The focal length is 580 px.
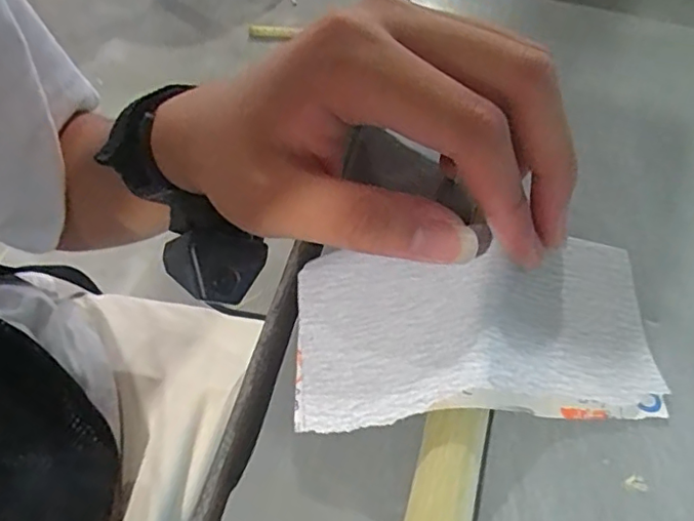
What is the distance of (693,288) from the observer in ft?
0.65

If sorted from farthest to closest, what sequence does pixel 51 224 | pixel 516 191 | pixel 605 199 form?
pixel 51 224
pixel 605 199
pixel 516 191

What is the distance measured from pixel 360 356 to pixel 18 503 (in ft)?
0.81

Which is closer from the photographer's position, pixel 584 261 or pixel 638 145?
pixel 584 261

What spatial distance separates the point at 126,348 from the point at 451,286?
34.6 centimetres

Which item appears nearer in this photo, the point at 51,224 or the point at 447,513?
the point at 447,513

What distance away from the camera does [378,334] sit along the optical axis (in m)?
0.17

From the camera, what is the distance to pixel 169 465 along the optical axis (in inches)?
15.74

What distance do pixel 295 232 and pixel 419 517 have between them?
0.09 m

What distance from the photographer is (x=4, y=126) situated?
0.29 m

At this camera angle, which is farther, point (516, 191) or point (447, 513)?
point (516, 191)

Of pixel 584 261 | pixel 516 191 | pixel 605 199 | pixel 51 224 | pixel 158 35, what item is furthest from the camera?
pixel 158 35

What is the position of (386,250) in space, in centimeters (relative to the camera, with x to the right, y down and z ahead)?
(1.2, -0.3, 16.8)

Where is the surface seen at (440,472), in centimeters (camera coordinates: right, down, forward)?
(2.5, 5.6, 15.2)

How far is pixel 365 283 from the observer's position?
0.19 m

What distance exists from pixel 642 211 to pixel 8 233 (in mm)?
329

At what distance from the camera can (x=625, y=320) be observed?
0.610 feet

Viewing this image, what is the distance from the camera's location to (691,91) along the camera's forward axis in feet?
0.80

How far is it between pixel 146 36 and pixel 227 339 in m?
1.39

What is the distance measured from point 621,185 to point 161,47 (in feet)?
5.16

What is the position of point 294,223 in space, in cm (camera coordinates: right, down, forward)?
(-1.5, -1.1, 17.4)

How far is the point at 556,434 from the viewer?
0.17 metres

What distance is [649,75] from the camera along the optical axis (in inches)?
10.00
